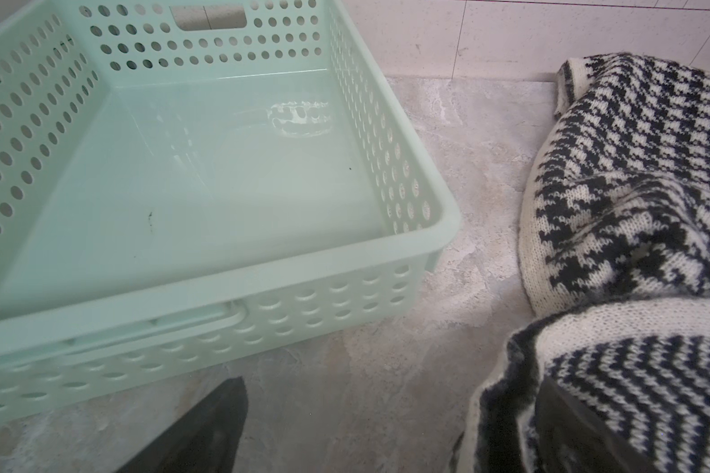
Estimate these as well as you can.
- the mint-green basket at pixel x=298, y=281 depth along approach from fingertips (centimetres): 3
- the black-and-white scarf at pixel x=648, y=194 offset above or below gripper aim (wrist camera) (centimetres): 2 up
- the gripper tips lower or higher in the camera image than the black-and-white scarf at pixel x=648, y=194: lower
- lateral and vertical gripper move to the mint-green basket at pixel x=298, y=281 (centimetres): 4 left, 1 up
